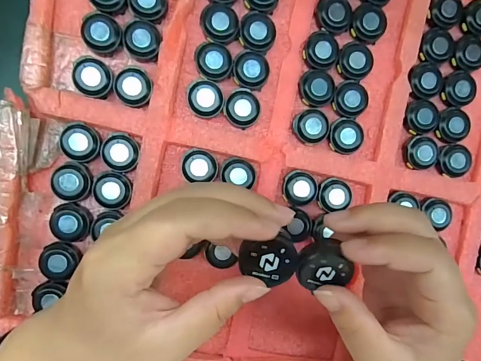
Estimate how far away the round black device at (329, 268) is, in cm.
18.4
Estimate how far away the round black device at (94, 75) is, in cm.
27.8
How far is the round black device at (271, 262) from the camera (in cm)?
17.9
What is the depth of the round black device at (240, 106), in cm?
29.3
